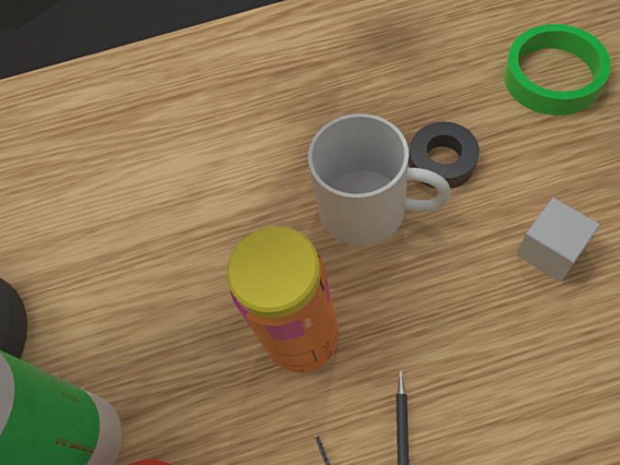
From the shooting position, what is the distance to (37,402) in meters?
0.354

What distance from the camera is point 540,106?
21.60 inches

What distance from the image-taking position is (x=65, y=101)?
63.0 cm

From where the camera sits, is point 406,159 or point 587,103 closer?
point 406,159

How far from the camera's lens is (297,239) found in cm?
36.2

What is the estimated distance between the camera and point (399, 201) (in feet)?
1.569

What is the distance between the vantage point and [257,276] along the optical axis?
0.353m

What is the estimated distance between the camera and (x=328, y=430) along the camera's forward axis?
448 mm

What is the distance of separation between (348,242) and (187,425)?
199 millimetres

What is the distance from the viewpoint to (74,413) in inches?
15.59

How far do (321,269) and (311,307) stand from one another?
0.025 meters

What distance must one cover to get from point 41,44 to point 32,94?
115.1cm

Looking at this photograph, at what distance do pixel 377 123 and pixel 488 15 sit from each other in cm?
24.5

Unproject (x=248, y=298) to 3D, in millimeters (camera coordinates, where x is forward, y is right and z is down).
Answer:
(348, -36, 39)

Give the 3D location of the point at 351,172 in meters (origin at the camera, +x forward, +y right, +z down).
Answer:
(0.545, 0.038, -0.055)

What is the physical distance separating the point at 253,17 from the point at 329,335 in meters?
0.397

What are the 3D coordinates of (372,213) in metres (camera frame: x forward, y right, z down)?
(0.465, 0.050, -0.015)

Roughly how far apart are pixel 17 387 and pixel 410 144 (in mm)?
381

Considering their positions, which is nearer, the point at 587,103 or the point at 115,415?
the point at 115,415

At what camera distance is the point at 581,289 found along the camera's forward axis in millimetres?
474
